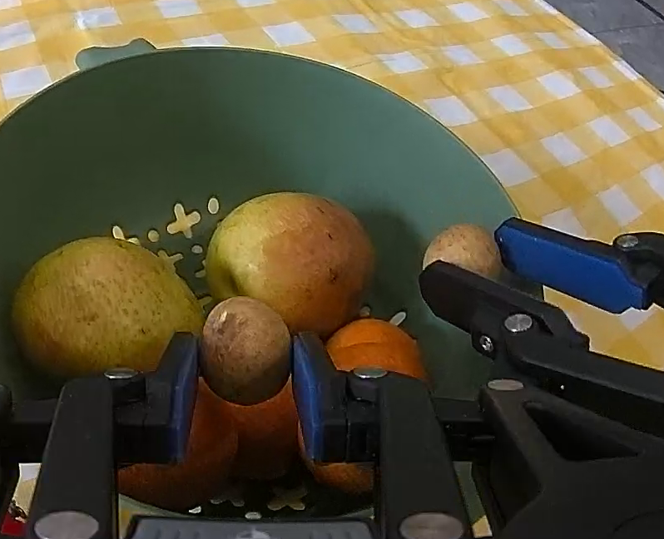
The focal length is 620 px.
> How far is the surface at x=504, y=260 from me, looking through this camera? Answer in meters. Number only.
0.198
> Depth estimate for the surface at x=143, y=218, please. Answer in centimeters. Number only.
25.9
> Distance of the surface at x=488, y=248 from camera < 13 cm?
No
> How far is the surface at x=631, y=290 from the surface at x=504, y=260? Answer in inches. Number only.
1.9
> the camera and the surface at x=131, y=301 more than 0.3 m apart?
No
